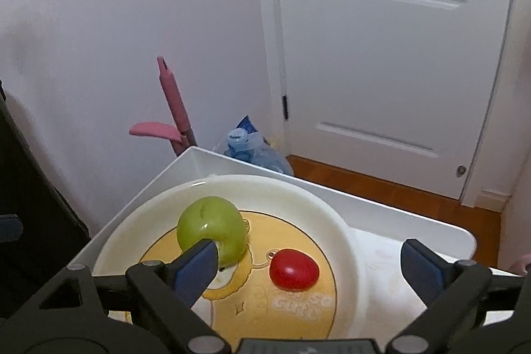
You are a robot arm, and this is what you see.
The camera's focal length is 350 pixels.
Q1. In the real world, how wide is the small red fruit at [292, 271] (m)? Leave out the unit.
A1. 0.035

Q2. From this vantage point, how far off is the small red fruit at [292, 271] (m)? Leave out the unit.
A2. 0.233

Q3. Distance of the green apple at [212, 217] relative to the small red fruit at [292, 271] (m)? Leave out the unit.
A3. 0.068

